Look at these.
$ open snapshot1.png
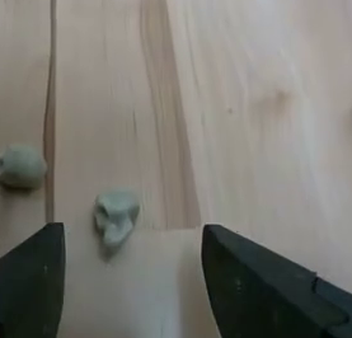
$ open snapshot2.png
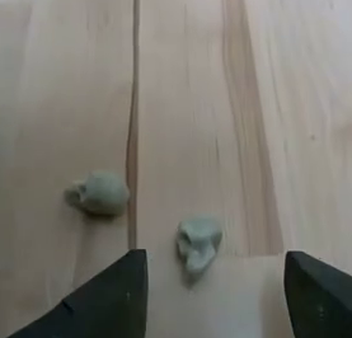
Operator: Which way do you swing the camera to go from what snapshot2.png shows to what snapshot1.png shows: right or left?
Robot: right
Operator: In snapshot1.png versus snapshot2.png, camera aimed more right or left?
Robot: right
